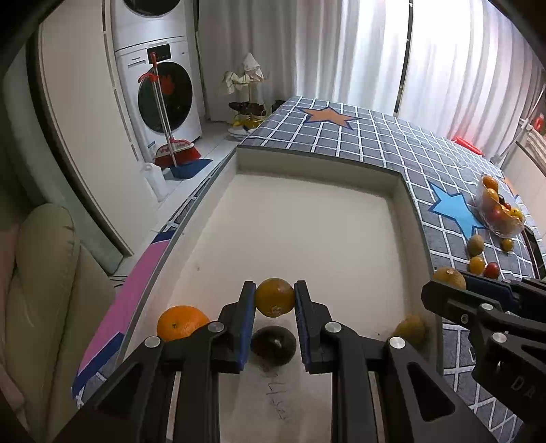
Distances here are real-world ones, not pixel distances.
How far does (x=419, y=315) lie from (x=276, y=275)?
12.4 centimetres

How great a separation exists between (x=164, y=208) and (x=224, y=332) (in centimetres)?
110.7

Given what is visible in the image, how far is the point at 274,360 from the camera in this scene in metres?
0.107

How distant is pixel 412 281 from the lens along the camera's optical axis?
0.509 ft

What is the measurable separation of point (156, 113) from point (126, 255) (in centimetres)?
80.5

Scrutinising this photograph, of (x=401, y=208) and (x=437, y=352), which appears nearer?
(x=437, y=352)

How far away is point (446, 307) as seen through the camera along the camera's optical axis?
0.079 meters

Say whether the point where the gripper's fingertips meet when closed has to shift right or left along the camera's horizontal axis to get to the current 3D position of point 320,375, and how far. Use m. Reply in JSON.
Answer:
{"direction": "right", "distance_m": 0.031}

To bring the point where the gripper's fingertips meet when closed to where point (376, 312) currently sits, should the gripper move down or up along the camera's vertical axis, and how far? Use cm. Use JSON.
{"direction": "down", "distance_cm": 2.8}

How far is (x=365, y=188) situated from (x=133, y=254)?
3.218 feet

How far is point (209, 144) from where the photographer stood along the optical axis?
144.6 cm

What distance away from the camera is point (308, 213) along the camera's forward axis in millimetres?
214

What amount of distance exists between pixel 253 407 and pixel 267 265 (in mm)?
112

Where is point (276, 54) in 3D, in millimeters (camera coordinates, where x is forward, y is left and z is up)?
(1122, -7, 1297)

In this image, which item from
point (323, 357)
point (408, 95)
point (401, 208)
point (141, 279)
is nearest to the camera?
point (323, 357)

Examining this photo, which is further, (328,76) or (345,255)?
(328,76)

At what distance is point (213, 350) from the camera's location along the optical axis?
0.221ft

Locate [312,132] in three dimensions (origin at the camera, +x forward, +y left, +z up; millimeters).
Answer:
(351, -67, 183)

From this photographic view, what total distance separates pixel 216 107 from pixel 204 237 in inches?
75.32

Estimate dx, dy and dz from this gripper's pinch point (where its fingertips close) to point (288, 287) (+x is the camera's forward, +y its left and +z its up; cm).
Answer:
(-1.9, -0.7, 0.5)

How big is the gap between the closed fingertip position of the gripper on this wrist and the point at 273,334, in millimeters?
30

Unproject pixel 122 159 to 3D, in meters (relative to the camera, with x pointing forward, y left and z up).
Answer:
(0.639, 0.606, 0.292)

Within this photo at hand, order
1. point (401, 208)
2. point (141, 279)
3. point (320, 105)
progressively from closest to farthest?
1. point (141, 279)
2. point (401, 208)
3. point (320, 105)

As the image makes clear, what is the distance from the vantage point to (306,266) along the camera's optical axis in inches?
6.84

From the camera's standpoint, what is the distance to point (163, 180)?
40.34 inches

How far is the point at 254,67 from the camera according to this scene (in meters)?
1.063
